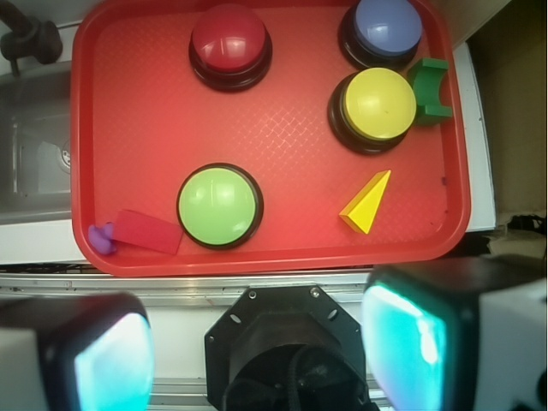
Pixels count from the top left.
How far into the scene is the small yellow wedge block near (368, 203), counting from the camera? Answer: Approx. 26.7 cm
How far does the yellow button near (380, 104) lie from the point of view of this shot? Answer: Approx. 26.1 cm
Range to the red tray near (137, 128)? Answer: Approx. 29.4 cm
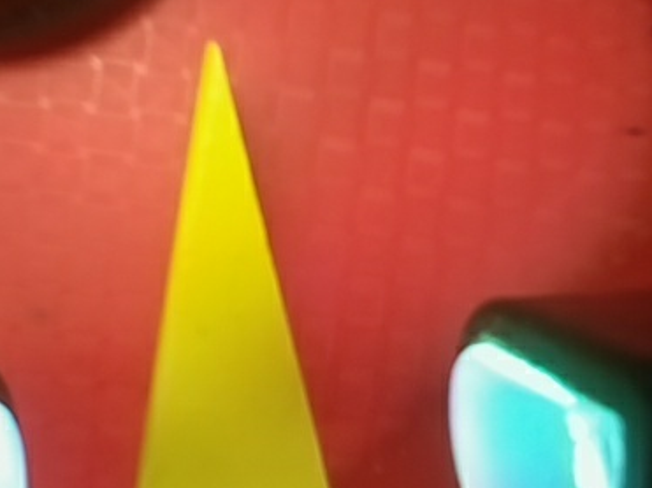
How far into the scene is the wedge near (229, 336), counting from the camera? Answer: Approx. 7.4 cm
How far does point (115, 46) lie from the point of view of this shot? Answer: Approx. 9.9 cm
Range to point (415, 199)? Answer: Approx. 11.0 cm
